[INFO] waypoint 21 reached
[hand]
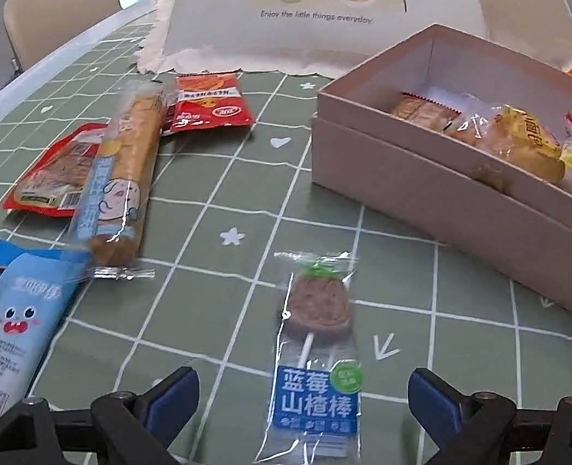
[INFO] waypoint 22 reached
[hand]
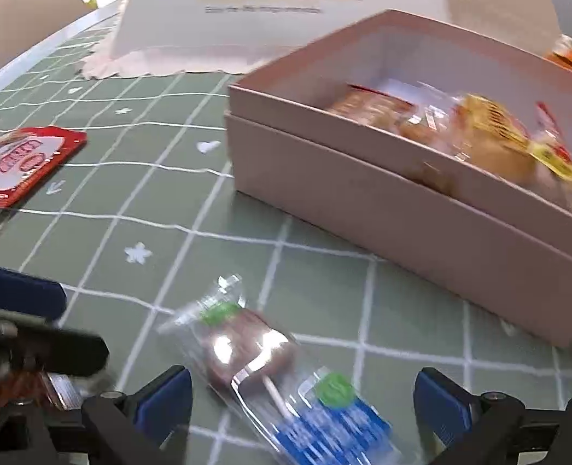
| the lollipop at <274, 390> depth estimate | 144mm |
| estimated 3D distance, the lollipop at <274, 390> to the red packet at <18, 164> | 252mm |
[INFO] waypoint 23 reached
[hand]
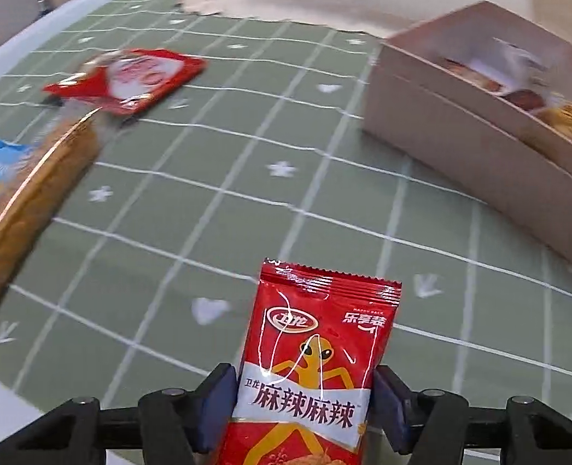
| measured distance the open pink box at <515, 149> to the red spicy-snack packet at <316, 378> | 165mm |
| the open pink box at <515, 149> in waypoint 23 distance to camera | 196mm |
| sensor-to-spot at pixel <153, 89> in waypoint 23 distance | 290mm |
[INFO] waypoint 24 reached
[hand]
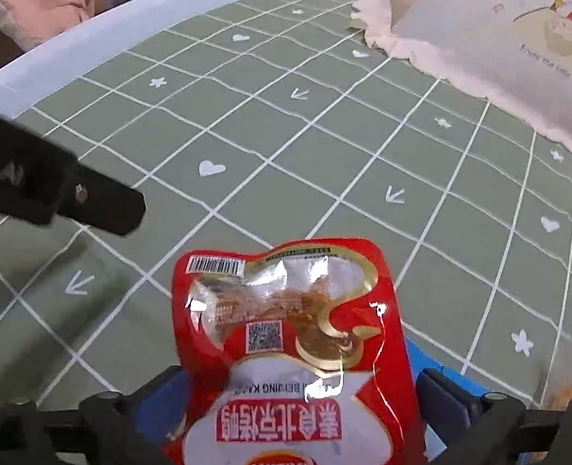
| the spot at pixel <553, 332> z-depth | 185mm |
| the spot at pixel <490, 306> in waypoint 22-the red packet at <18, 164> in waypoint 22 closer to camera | the spot at pixel <490, 306> in waypoint 22 |
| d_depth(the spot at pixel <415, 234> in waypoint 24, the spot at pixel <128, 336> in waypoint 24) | 51mm |
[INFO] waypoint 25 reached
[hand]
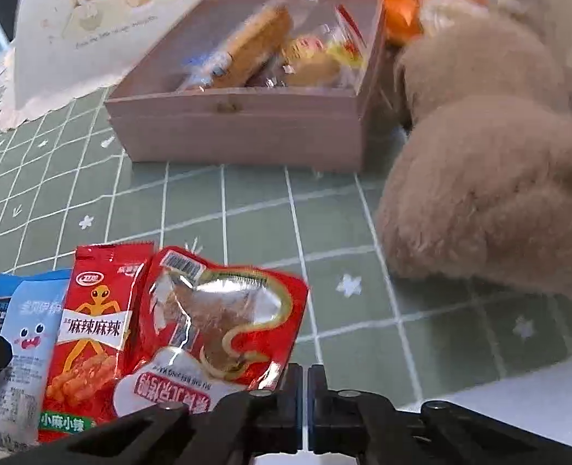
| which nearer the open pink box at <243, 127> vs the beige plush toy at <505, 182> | the beige plush toy |
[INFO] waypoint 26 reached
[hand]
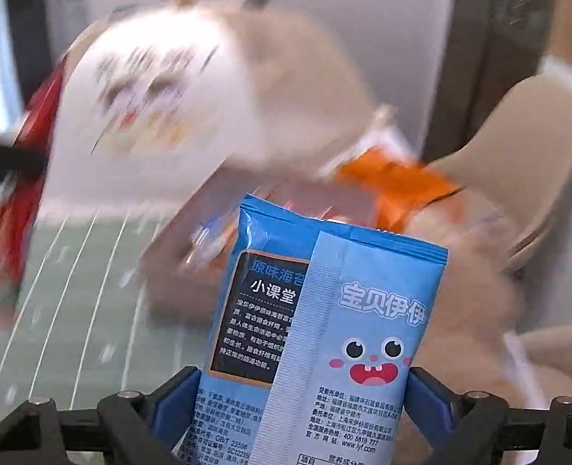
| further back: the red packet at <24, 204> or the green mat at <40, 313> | the green mat |
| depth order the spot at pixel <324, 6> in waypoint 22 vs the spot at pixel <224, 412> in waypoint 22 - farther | the spot at pixel <324, 6> in waypoint 22 |
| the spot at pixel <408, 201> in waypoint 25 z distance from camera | 166mm |
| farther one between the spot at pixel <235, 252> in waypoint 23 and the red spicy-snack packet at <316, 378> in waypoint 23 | the spot at pixel <235, 252> in waypoint 23 |
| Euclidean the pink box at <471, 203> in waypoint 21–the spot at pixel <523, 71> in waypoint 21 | 191mm |
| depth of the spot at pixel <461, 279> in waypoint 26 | 310mm |
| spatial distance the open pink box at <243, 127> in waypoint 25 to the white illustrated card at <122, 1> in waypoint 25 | 311mm |
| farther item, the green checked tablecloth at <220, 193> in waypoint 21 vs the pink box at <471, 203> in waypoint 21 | the green checked tablecloth |
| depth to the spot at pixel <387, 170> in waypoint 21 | 226mm |
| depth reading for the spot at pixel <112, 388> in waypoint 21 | 177mm |
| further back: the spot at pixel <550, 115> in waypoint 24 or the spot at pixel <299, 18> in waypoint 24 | the spot at pixel <299, 18> in waypoint 24 |
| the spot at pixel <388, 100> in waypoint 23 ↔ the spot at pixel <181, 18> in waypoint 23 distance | 295mm |
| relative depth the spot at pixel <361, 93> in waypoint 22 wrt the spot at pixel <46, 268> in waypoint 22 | 79mm |
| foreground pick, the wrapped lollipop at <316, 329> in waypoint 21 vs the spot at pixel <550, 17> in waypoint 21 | the wrapped lollipop at <316, 329> in waypoint 21 |
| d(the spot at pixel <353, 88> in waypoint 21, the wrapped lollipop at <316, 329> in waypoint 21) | 157mm |
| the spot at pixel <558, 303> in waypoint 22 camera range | 145mm |
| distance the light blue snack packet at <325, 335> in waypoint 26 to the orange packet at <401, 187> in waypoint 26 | 379mm |
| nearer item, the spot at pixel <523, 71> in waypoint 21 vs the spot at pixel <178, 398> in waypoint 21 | the spot at pixel <178, 398> in waypoint 21 |
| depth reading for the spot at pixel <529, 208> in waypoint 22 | 134mm |
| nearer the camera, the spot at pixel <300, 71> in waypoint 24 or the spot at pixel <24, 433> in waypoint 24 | the spot at pixel <24, 433> in waypoint 24 |
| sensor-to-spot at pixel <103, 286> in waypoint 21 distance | 220mm |
